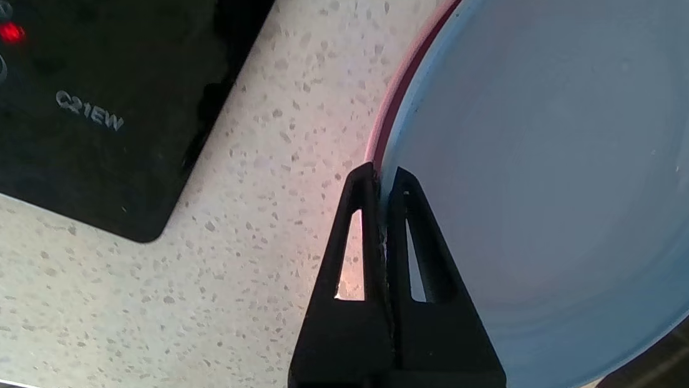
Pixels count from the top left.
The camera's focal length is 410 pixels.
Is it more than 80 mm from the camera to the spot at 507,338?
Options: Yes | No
Yes
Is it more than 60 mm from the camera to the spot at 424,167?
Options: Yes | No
Yes
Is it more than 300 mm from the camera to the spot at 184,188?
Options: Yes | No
No
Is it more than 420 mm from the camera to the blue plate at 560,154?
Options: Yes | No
No
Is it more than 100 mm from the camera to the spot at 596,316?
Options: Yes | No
Yes
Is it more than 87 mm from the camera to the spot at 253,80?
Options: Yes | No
Yes
